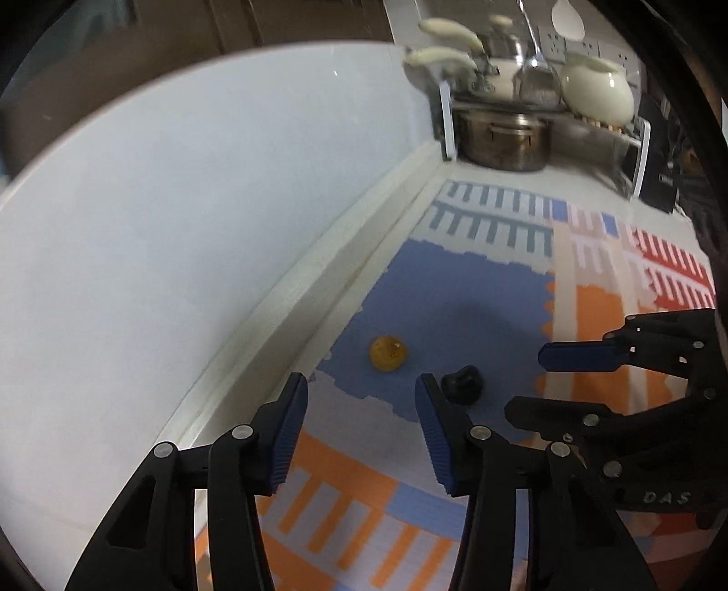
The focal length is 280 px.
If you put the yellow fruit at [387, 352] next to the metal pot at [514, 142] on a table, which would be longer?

metal pot

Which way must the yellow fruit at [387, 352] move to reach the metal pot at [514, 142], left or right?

right

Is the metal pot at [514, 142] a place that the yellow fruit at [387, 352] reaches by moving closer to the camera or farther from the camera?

farther

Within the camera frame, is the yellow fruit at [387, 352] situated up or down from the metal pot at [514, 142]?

down

